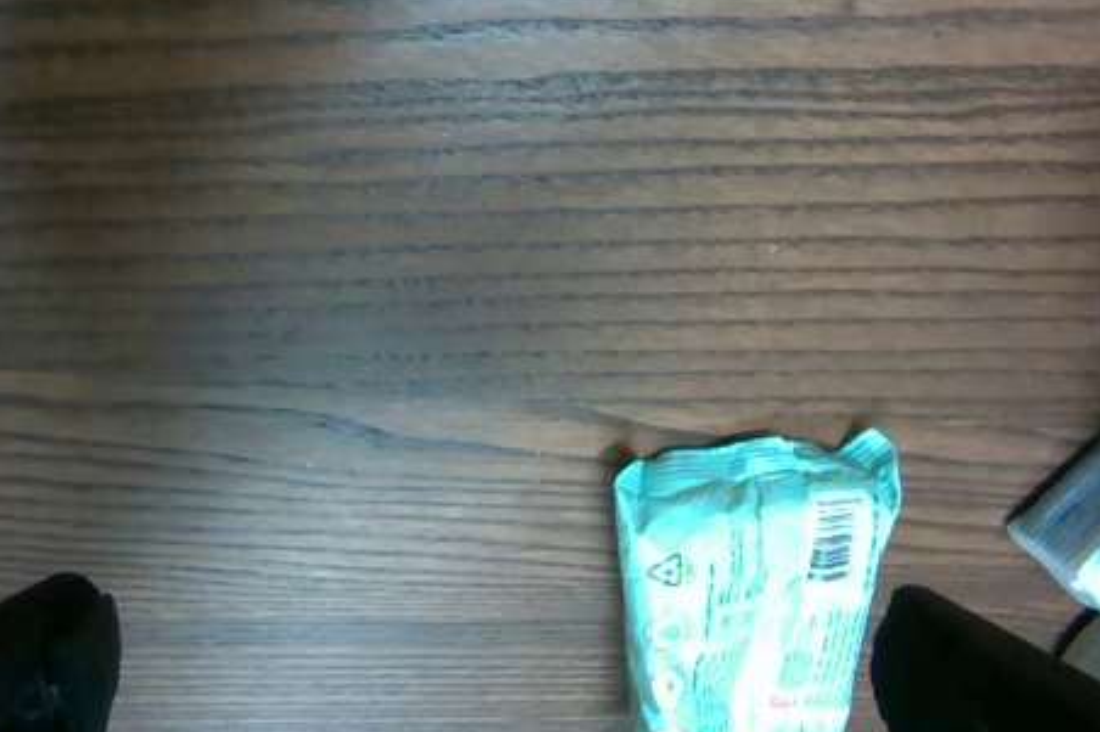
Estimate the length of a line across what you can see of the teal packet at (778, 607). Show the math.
Actual size ≈ 6.8 cm
Opposite edges: (626, 618), (869, 602)
Size in the image = √((869 − 626)² + (618 − 602)²) = 244 px
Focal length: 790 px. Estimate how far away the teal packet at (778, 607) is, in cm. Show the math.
Depth = focal length × actual size ÷ size in the image = 790 × 6.8 ÷ 244 = 22.0 cm
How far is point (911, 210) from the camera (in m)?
0.191
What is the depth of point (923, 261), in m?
0.199
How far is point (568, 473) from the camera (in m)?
0.210
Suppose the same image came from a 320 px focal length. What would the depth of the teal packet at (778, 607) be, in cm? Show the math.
Depth = focal length × actual size ÷ size in the image = 320 × 6.8 ÷ 244 = 8.9 cm
